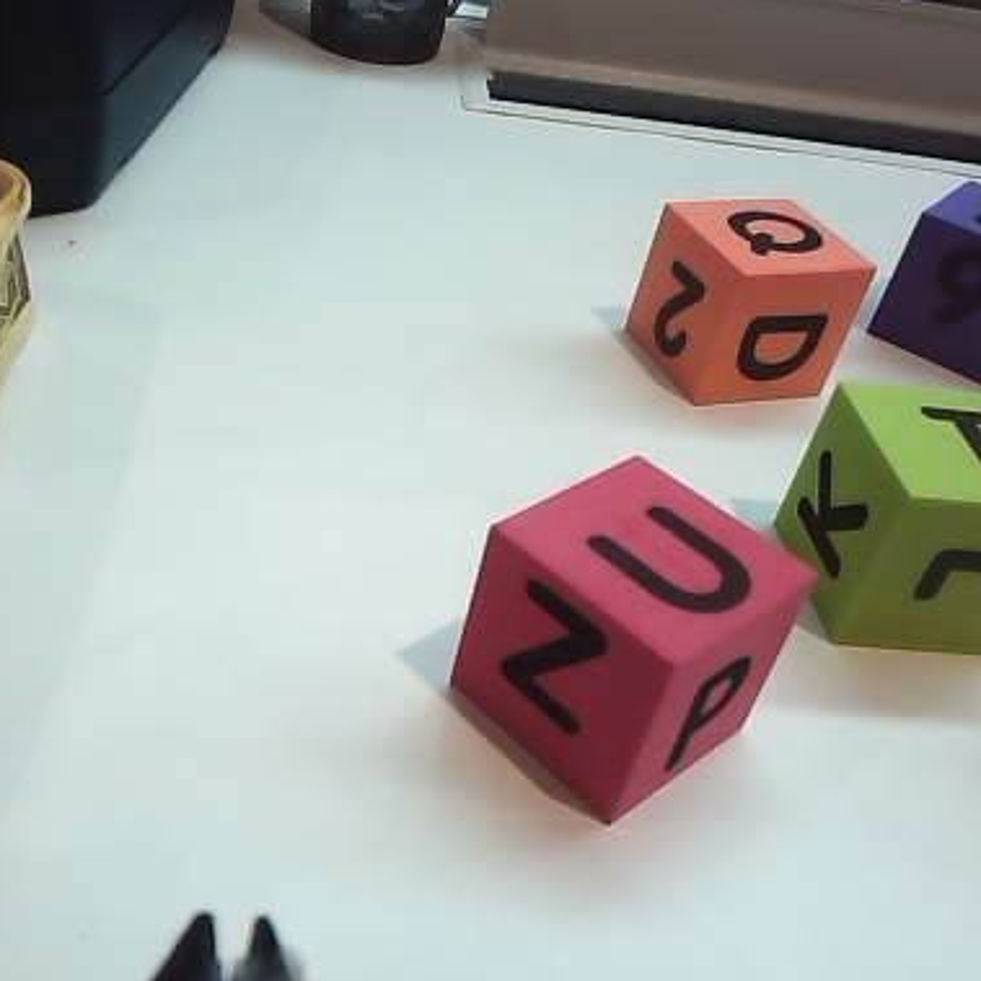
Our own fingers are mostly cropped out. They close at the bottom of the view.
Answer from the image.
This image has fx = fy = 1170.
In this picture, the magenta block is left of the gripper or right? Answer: right
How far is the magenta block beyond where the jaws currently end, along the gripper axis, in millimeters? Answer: 124
